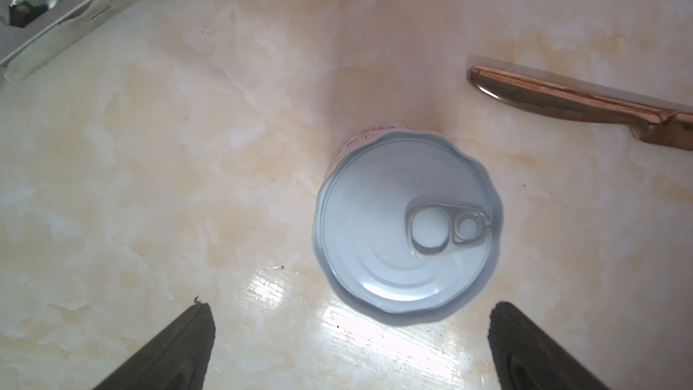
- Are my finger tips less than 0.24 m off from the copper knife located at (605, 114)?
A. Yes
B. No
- A
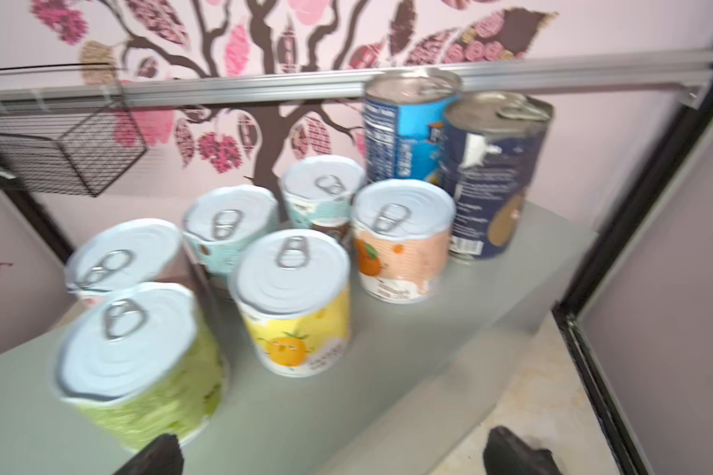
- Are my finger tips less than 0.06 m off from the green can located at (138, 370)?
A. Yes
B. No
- B
